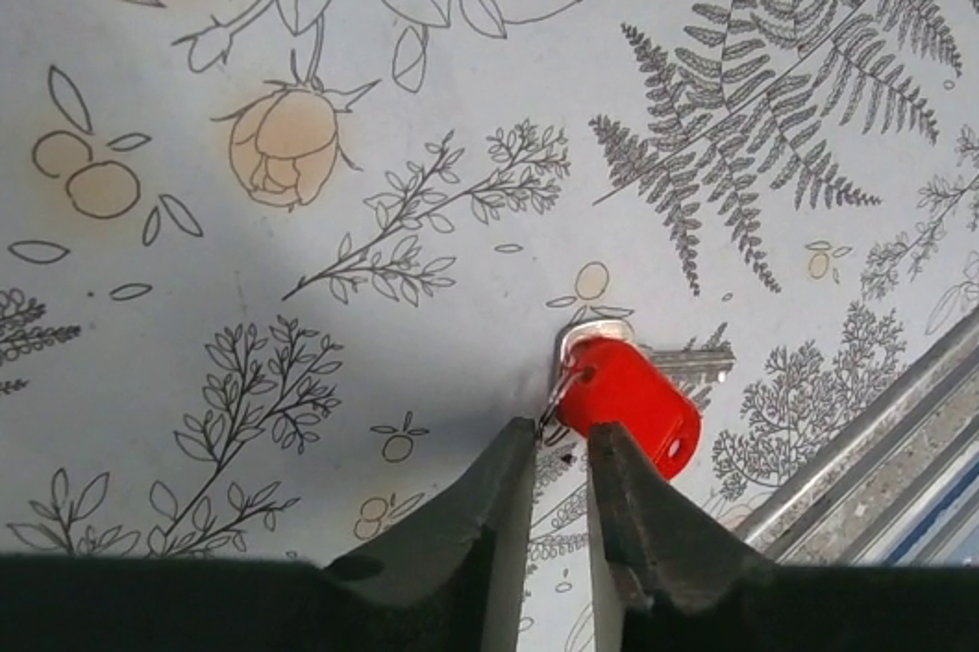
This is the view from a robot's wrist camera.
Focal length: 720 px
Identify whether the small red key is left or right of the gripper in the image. right
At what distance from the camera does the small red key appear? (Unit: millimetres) 150
